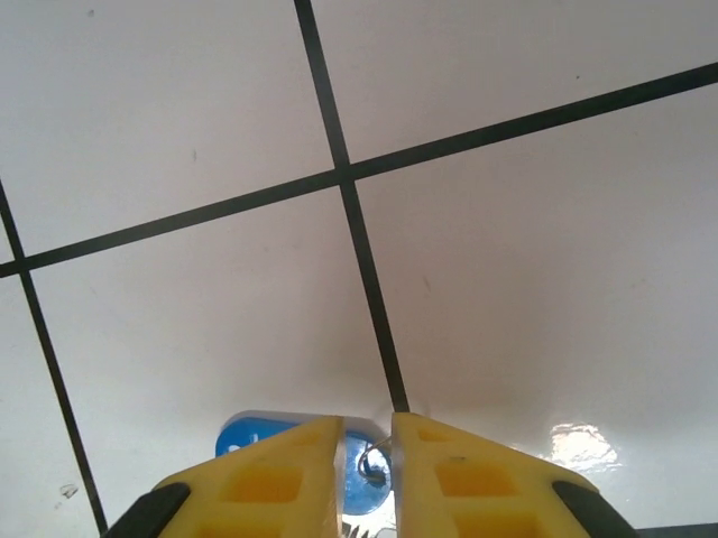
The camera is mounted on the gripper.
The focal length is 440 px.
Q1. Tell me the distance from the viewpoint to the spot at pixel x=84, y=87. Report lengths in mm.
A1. It's 117 mm away.

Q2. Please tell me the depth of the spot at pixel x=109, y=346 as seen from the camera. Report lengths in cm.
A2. Roughly 12.6 cm from the viewpoint.

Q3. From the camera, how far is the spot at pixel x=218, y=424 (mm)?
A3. 122 mm, roughly.

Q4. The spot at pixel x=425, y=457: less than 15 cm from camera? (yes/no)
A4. Yes.

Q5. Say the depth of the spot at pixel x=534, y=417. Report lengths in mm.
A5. Somewhere near 106 mm.

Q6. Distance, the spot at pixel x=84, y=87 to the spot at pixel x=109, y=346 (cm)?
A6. I'd say 7.1 cm.

